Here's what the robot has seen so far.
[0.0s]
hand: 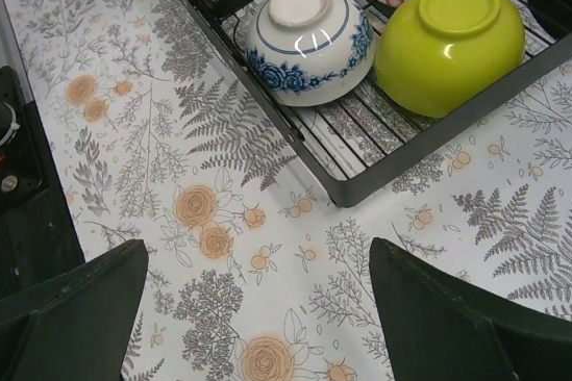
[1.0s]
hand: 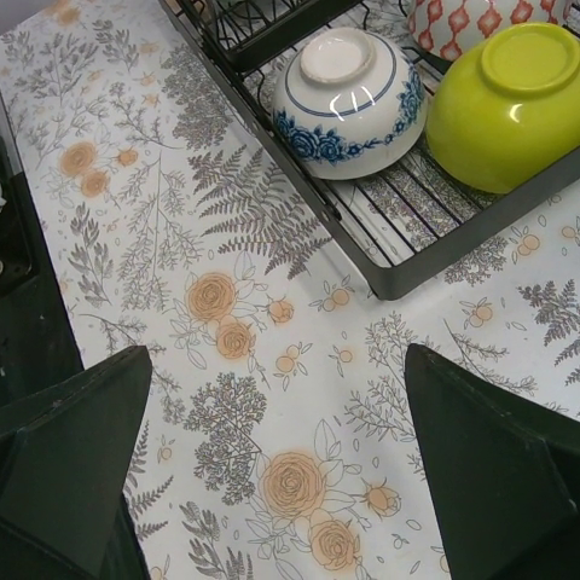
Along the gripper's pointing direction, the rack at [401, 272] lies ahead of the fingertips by 10 cm.
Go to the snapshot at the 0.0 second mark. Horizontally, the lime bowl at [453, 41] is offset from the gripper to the right.
